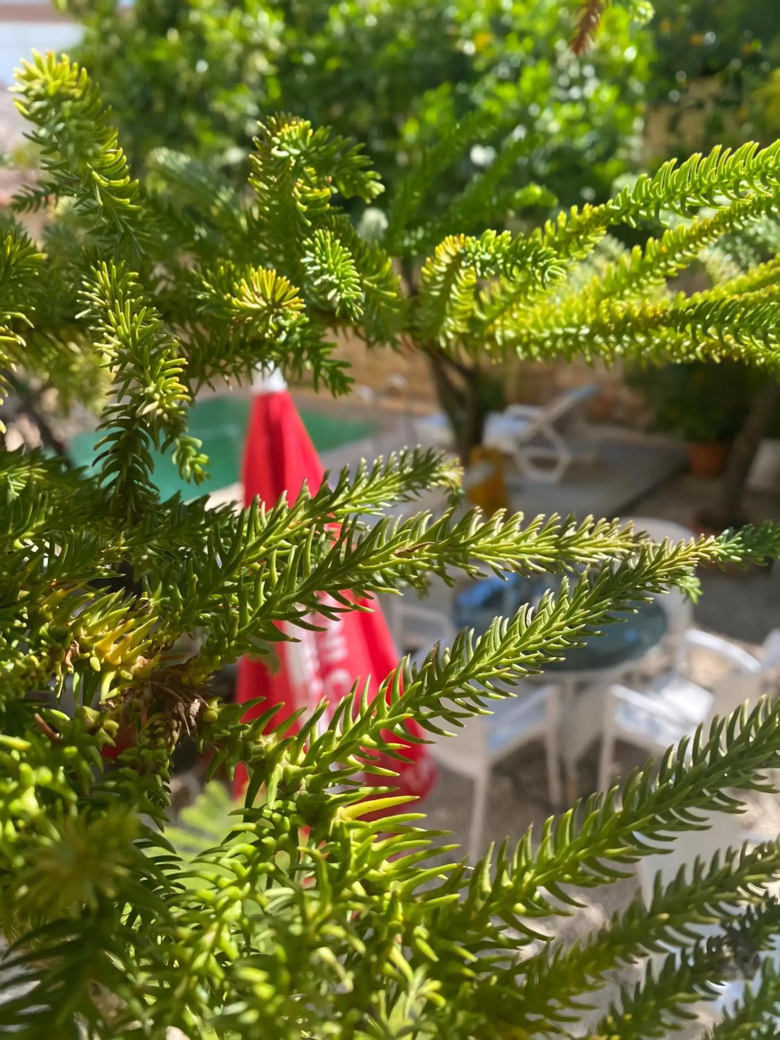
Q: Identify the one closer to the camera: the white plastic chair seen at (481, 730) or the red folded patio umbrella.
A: The red folded patio umbrella.
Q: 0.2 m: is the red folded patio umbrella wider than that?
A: Yes.
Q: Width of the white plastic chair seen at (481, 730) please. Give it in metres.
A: Roughly 0.60 m.
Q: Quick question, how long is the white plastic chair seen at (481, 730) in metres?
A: Roughly 1.13 m.
